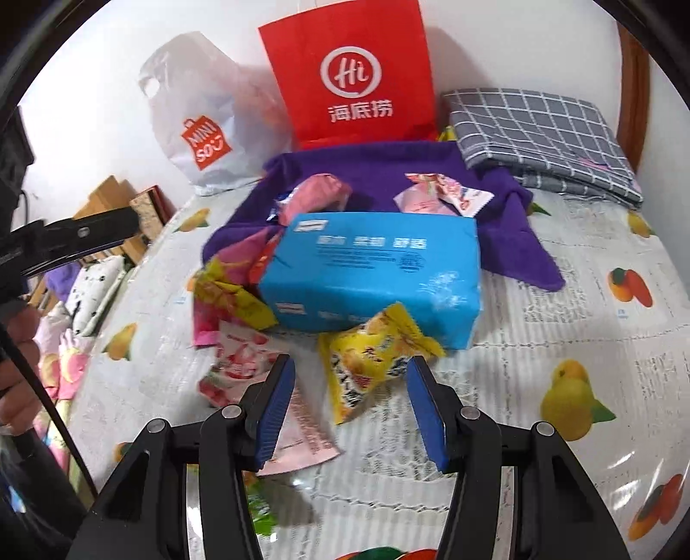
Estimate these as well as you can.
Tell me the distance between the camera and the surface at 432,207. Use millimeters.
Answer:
257
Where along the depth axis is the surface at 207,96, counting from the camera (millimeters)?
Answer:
278
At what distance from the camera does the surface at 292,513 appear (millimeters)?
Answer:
130
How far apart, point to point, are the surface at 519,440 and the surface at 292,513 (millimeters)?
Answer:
153
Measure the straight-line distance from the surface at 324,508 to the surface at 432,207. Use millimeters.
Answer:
281
